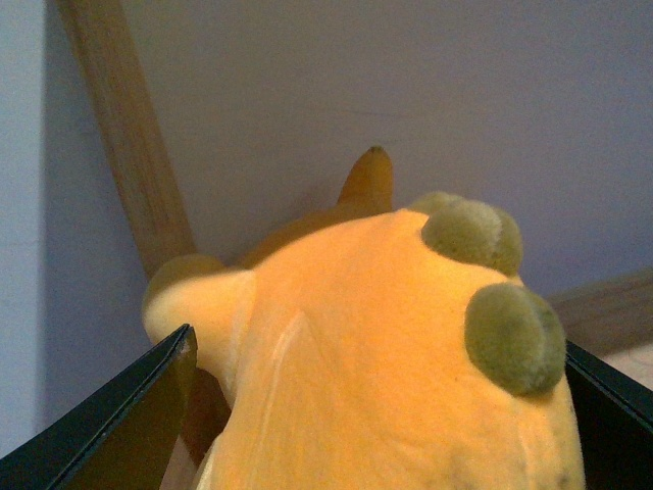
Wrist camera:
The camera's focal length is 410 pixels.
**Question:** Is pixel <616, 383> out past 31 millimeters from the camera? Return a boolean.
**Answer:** True

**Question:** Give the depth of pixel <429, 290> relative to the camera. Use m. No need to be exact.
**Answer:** Around 0.08 meters

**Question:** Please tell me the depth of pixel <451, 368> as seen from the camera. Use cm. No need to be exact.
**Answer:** Around 7 centimeters

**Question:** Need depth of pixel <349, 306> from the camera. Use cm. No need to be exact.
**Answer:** Around 9 centimeters

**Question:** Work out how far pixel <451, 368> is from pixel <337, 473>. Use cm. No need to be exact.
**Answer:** Around 3 centimeters

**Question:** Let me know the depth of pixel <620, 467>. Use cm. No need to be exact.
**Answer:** Around 7 centimeters

